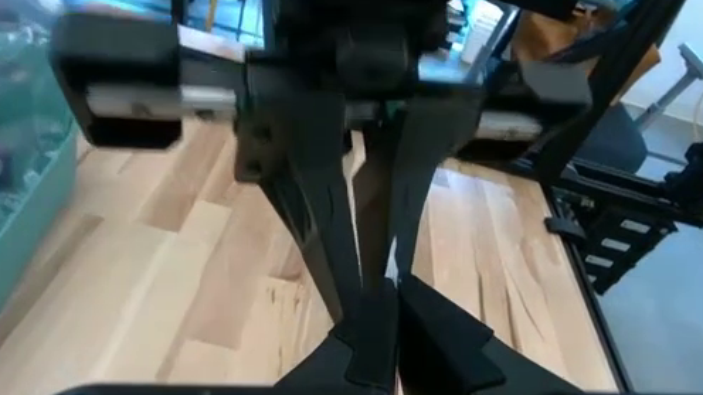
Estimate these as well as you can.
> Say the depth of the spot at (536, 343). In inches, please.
18.1 inches.
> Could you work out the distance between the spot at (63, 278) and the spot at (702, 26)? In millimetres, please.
3243 millimetres.
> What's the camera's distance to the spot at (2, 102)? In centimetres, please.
35.6 centimetres.
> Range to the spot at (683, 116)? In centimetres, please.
292.0 centimetres.
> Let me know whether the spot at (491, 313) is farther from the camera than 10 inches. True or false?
True.
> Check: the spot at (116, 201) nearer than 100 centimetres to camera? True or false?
True.
